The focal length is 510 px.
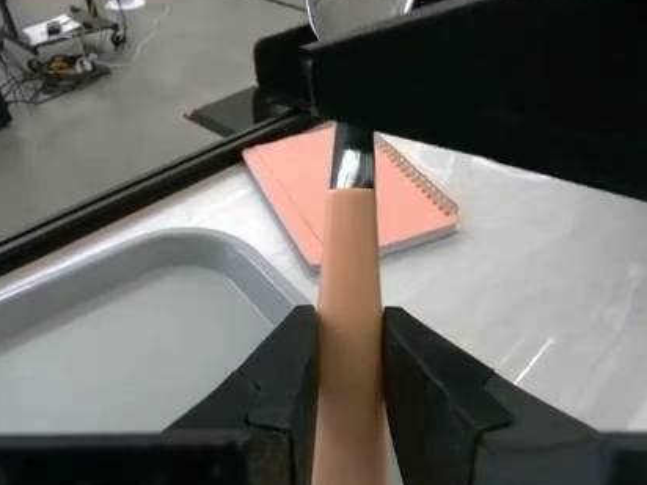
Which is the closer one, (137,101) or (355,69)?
(355,69)

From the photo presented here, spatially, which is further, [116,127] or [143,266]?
[116,127]

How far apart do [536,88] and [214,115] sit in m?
2.428

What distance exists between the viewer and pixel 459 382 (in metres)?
0.072

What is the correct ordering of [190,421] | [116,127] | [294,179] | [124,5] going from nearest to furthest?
[190,421] < [294,179] < [116,127] < [124,5]

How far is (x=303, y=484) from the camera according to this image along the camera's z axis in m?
0.071

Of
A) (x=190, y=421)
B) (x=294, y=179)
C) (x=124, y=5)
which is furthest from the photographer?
(x=124, y=5)

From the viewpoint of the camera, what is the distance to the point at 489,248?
0.401 m

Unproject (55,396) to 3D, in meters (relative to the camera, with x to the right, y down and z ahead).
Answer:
(-0.158, 0.091, 0.293)

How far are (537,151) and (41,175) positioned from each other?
2244 mm

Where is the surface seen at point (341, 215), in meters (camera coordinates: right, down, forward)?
(0.004, -0.005, 0.103)

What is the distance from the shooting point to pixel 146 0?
373.5cm

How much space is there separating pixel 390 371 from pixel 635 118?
0.208 feet

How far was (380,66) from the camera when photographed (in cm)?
8.9

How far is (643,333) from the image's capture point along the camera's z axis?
339mm

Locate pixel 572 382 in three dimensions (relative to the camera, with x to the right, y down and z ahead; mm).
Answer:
(148, 83, 309)

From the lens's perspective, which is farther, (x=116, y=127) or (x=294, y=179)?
(x=116, y=127)

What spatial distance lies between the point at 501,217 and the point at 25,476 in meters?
0.433

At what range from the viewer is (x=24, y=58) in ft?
9.018

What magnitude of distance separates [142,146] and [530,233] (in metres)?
2.047

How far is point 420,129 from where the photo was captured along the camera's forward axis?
0.093 meters

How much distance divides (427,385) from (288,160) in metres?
0.417

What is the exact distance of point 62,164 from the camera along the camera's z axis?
205.7 centimetres
